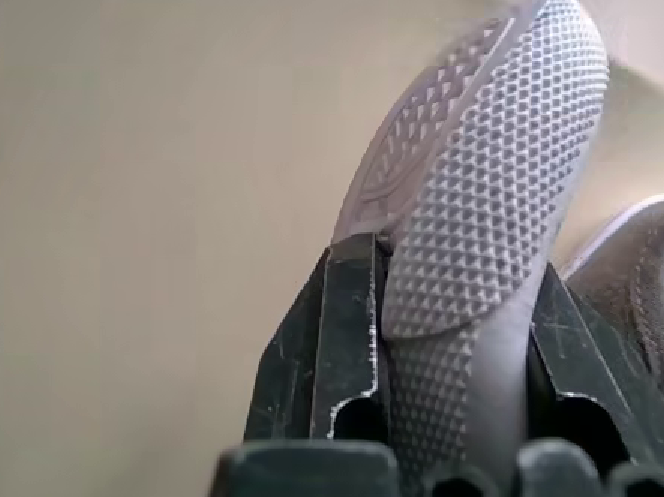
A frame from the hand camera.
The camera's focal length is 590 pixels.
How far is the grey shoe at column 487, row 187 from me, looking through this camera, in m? 0.067 m
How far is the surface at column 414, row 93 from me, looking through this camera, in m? 0.095 m
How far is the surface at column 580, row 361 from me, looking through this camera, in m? 0.062 m
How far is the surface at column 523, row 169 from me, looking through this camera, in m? 0.068 m
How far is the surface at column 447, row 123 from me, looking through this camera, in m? 0.076 m
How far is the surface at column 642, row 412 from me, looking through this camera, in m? 0.059 m
